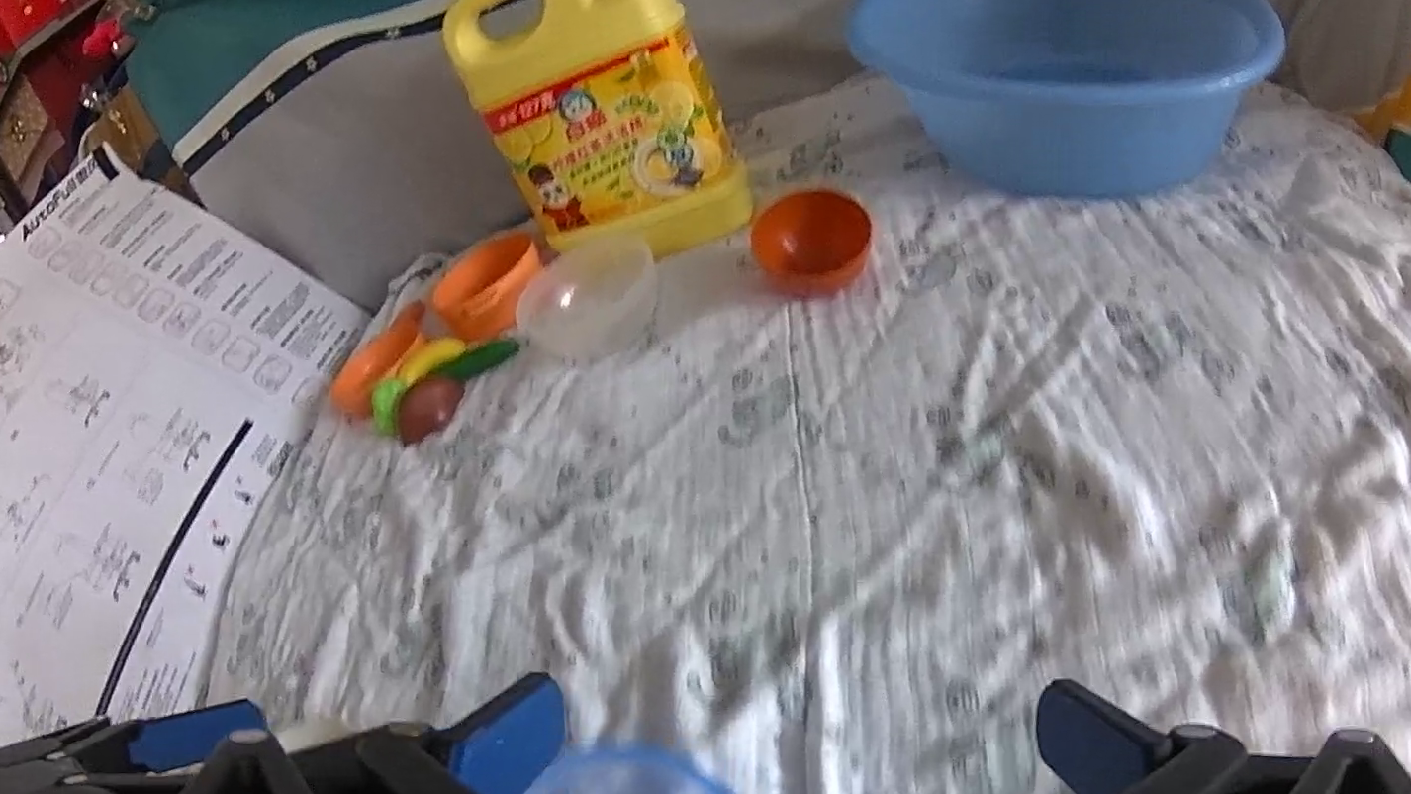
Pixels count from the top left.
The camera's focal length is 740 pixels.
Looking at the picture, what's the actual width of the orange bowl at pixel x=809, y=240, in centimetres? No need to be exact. 7 centimetres, roughly.
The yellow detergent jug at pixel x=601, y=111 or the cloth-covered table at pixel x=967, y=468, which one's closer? The cloth-covered table is closer to the camera.
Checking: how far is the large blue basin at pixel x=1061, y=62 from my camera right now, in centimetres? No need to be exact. Close to 47 centimetres.
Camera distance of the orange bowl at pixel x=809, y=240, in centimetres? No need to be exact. 40 centimetres.
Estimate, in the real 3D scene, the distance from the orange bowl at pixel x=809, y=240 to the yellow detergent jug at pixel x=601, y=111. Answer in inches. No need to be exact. It comes to 6 inches.
